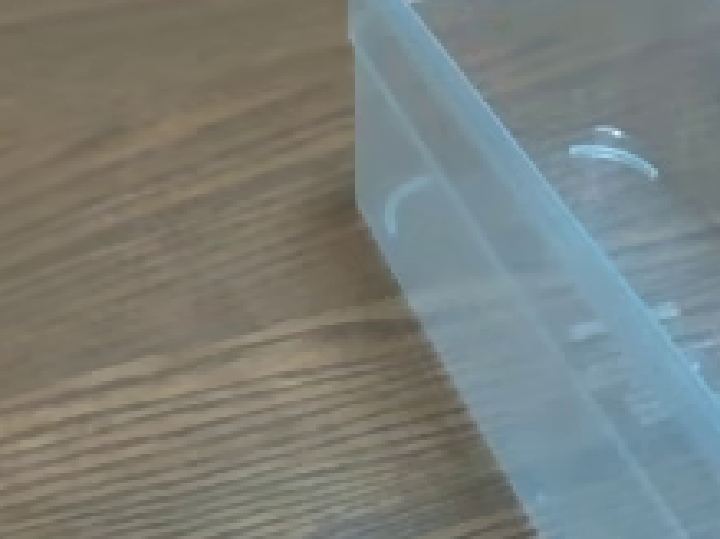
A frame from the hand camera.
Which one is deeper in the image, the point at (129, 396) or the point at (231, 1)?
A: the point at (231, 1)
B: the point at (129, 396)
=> A
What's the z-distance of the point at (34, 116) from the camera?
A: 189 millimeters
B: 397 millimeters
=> B
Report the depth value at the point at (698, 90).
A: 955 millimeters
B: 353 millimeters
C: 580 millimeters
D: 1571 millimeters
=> B
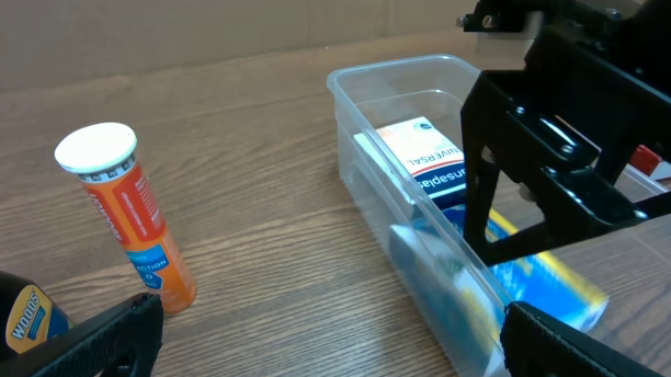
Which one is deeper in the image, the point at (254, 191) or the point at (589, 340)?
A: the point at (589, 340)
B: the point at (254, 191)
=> B
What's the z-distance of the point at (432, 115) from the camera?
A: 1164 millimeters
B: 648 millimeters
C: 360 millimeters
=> C
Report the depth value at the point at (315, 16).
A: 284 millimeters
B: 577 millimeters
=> B
